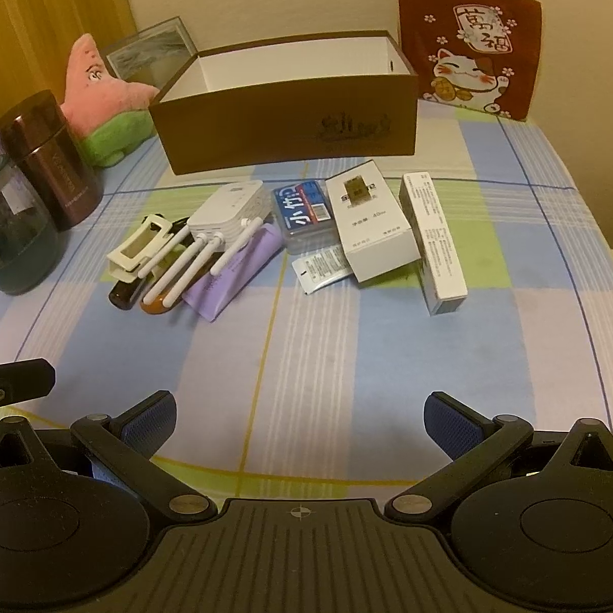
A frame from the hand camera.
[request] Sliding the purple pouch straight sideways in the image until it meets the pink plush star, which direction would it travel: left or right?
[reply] left
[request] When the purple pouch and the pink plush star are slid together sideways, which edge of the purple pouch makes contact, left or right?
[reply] left
